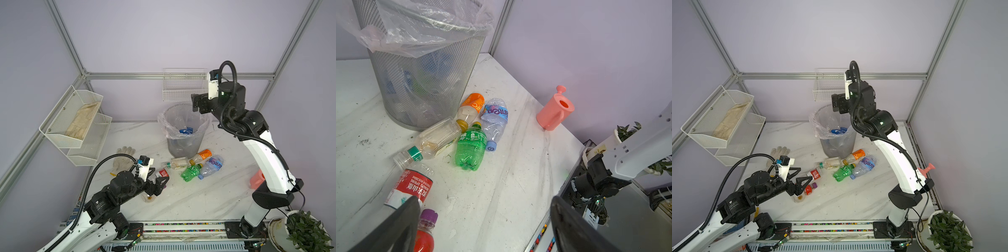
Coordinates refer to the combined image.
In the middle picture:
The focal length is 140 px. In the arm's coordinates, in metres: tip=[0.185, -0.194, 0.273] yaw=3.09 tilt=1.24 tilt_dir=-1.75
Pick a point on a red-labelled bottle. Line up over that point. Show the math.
Red-labelled bottle: pixel (412, 187)
Going straight down, the gripper lands at: (438, 245)
Offset right in the picture ≈ -0.069 m
Offset up in the picture ≈ 0.075 m
Picture right, in the arm's axes = (cos(yaw), sin(yaw)) = (cos(3.09), sin(3.09)) = (-0.999, 0.052)
Picture up, in the arm's axes = (-sin(yaw), cos(yaw)) = (-0.052, -0.999)
Move = offset right * picture right + offset up * picture up = -0.069 * (-0.999, 0.052) + 0.075 * (-0.052, -0.999) = (0.065, -0.079) m
Target = tip + move = (0.185, -0.194) + (0.065, -0.079) = (0.250, -0.273) m
Length of the move = sqrt(0.065^2 + (-0.079)^2) = 0.102 m
Lined up before moving (within 0.02 m)? 0.102 >= 0.02, so no
